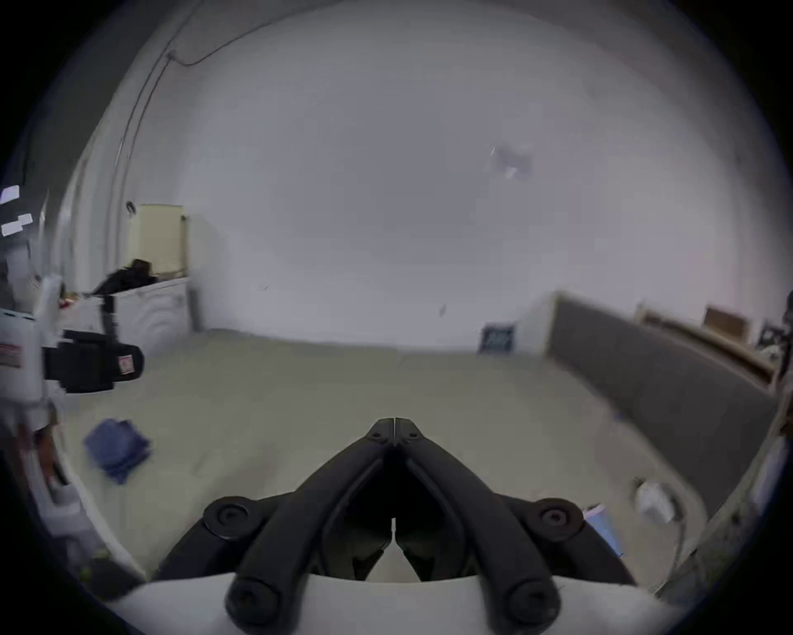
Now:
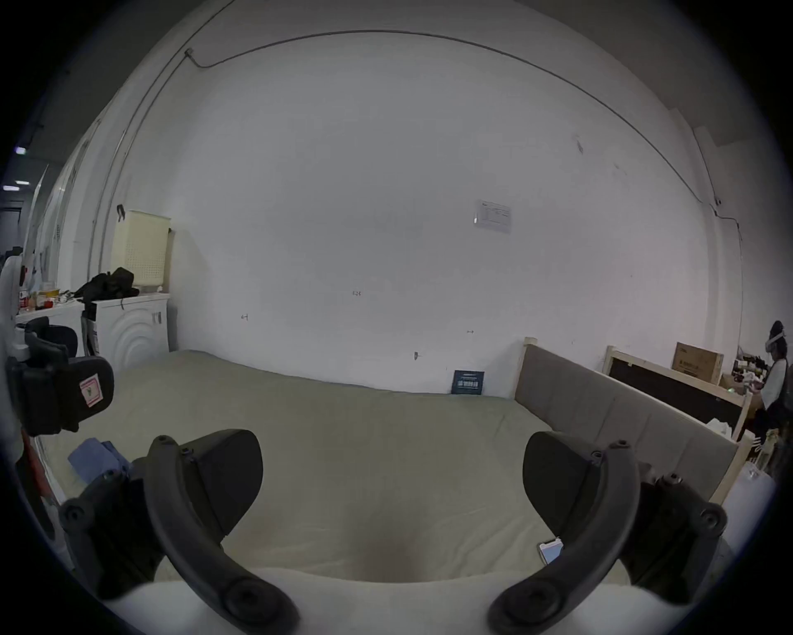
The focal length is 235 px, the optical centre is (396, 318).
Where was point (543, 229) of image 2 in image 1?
[563, 178]
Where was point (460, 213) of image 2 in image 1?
[475, 163]
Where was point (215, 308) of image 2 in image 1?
[236, 285]
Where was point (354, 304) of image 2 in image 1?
[375, 264]
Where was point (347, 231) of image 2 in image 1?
[362, 191]
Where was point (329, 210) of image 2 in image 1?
[341, 173]
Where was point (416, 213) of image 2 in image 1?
[430, 167]
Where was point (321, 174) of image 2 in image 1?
[328, 140]
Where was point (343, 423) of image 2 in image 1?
[369, 382]
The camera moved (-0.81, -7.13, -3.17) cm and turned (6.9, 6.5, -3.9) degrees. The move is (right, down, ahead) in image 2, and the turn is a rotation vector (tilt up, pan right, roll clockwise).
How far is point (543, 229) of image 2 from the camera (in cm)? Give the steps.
In image 1: (563, 178)
Lens distortion: too large to triangulate
Depth by eye ≈ 114.0 cm
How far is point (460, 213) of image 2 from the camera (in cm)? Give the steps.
In image 1: (475, 163)
Lens distortion: too large to triangulate
Depth by eye ≈ 112.3 cm
